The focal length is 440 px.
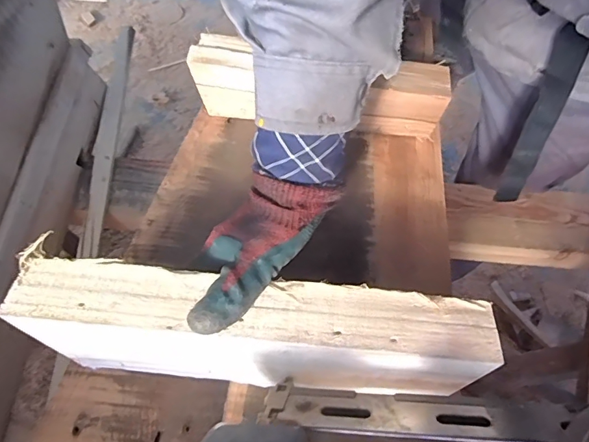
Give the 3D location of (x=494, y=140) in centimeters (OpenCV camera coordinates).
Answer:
(32.5, -13.1, 69.2)

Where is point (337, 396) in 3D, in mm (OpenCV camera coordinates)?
(31, 125, 312)

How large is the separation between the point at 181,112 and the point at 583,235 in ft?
4.437

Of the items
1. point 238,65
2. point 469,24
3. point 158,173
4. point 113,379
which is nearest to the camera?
point 113,379

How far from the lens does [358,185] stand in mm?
501

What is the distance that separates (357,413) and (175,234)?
26.4cm

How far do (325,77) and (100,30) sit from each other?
192.5 cm

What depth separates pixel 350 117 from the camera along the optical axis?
326mm

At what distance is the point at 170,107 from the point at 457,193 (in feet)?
4.004

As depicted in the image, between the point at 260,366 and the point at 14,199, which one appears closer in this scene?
the point at 260,366

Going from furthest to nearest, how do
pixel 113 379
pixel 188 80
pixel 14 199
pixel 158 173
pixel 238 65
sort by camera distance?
pixel 188 80 > pixel 158 173 > pixel 14 199 > pixel 238 65 > pixel 113 379

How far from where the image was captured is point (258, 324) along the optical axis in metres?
0.306

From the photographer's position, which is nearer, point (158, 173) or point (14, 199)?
point (14, 199)

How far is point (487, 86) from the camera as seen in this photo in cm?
64.5

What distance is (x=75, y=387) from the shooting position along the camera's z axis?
14.93 inches

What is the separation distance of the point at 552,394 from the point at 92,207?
39.42 inches

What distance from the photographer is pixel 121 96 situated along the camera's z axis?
89.4cm

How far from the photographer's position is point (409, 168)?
51.4 cm

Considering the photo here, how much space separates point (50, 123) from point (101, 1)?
1622 millimetres

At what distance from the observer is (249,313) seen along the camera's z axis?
12.25 inches

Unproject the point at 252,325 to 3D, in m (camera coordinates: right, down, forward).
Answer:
(-0.029, 0.072, 0.306)

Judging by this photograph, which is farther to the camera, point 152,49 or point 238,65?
point 152,49

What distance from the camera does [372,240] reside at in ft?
1.497
